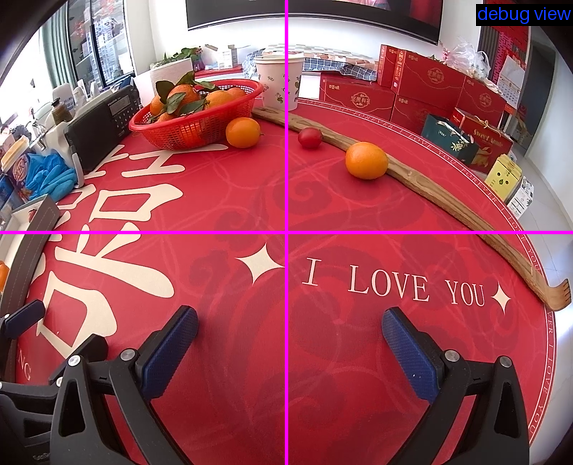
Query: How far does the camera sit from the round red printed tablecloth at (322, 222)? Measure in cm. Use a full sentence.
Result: From the viewpoint of this photo, the round red printed tablecloth at (322, 222) is 15.1 cm away.
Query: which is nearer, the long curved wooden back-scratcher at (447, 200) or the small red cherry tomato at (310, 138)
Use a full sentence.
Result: Looking at the long curved wooden back-scratcher at (447, 200) and the small red cherry tomato at (310, 138), what sits nearer the lens is the long curved wooden back-scratcher.
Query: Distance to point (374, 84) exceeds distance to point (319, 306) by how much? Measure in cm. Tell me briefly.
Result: Depth-wise, point (374, 84) exceeds point (319, 306) by 86.1 cm.
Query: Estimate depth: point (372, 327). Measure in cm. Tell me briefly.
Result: Looking through the camera, point (372, 327) is about 10.8 cm away.
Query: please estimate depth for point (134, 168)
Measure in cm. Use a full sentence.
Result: Seen from the camera, point (134, 168) lies at a depth of 20.3 cm.
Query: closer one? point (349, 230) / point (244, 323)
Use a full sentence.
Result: Comparing point (349, 230) with point (244, 323), the nearer to the camera is point (244, 323).
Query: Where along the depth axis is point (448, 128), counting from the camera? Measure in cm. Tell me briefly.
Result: Looking through the camera, point (448, 128) is about 75.7 cm away.
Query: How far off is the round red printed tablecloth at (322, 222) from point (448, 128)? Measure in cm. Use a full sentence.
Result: The vector from point (448, 128) to the round red printed tablecloth at (322, 222) has a length of 111.4 cm.
